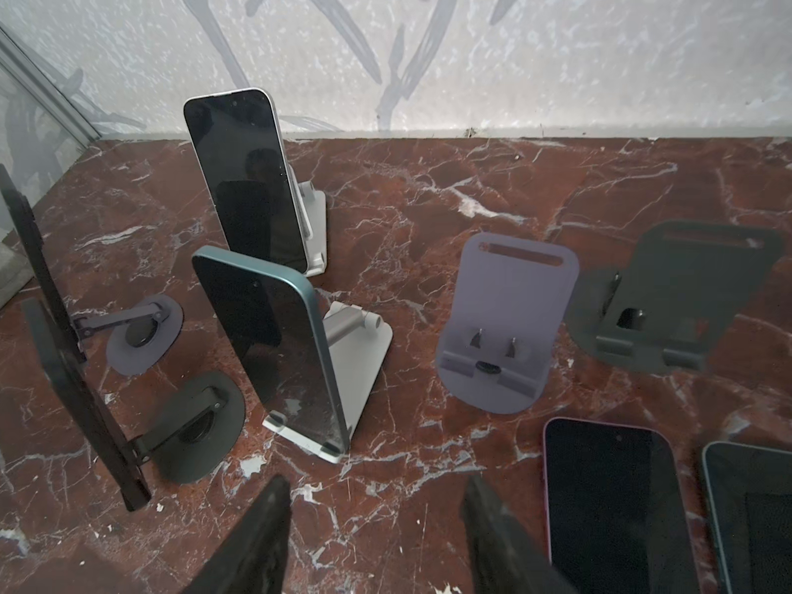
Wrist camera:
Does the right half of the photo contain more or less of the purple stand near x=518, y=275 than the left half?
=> more
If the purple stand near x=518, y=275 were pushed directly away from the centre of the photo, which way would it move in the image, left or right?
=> right
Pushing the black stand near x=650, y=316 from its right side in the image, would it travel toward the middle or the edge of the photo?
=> the middle
